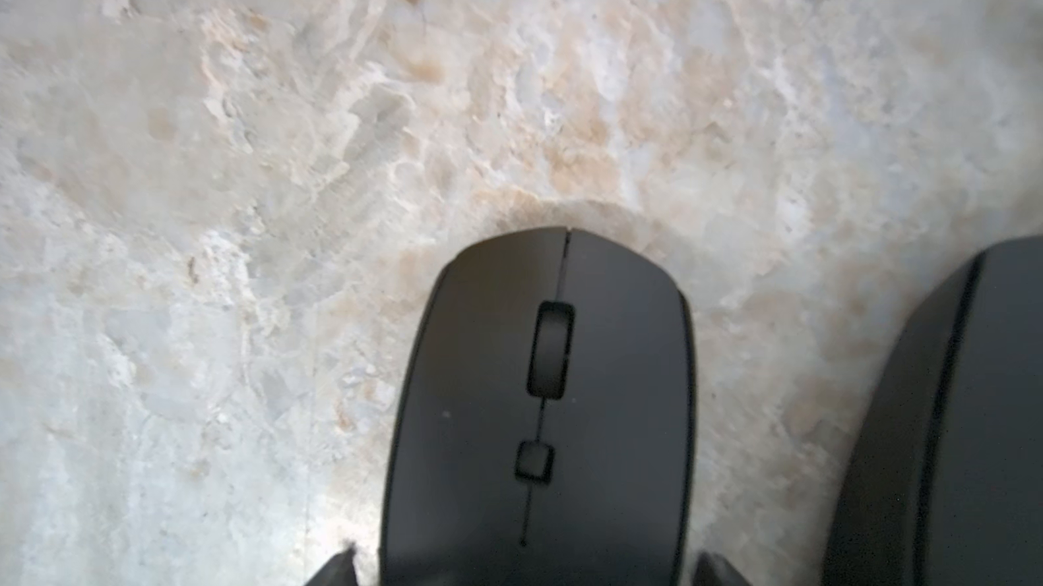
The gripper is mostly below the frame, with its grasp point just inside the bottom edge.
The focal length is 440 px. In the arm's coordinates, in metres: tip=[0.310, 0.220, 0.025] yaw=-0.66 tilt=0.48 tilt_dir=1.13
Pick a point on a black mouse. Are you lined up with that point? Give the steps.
Black mouse: pixel (537, 465)
Going straight down, the gripper lands at: (545, 581)
Offset right in the image ≈ 0.001 m
Offset up in the image ≈ 0.027 m
Image right, in the arm's axes = (cos(yaw), sin(yaw)) = (cos(-0.66), sin(-0.66)) = (0.790, -0.613)
Image up, in the arm's axes = (-sin(yaw), cos(yaw)) = (0.613, 0.790)
Move = offset right × image right + offset up × image up = 0.001 × (0.790, -0.613) + 0.027 × (0.613, 0.790) = (0.017, 0.021) m
New position = tip + move = (0.310, 0.220) + (0.017, 0.021) = (0.327, 0.241) m
Length of the move = √(0.017² + 0.021²) = 0.027 m
Lined up (within 0.02 m)? 0.027 ≥ 0.02, so no
